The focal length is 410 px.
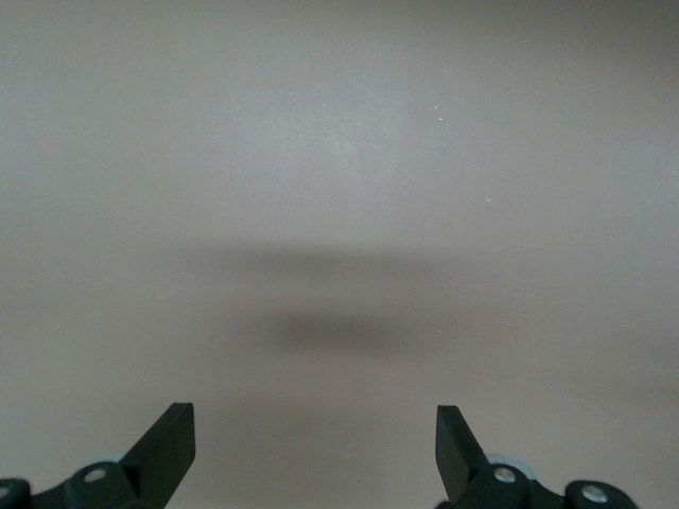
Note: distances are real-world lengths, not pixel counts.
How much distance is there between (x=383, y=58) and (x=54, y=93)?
13.50 inches

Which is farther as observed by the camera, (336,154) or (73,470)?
(73,470)

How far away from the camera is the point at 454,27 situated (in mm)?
419

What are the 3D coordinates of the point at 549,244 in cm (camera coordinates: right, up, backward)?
(22.8, 1.7, -45.3)

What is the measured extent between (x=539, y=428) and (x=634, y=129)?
0.353m

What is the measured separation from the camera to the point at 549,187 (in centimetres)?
44.3

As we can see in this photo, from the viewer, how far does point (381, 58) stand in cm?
42.3

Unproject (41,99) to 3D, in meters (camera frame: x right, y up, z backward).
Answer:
(-0.313, 0.168, -0.426)

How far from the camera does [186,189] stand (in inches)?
17.30

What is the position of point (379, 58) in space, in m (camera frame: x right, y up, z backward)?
(0.038, 0.208, -0.423)

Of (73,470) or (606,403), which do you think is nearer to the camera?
(606,403)

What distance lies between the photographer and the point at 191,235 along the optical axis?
44.7 cm

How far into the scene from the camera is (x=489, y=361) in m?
0.475

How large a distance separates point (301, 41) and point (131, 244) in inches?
11.09

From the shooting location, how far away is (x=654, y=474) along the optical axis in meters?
0.497

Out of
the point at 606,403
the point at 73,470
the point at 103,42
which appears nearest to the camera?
the point at 103,42

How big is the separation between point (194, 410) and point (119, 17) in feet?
1.483

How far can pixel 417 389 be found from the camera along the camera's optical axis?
0.479m

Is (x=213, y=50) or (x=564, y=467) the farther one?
(x=564, y=467)

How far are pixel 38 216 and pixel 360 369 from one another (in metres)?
0.392

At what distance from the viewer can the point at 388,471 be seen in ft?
1.625

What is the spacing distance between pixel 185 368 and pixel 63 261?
0.178 metres

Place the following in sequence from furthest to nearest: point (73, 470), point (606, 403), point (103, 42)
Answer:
1. point (73, 470)
2. point (606, 403)
3. point (103, 42)
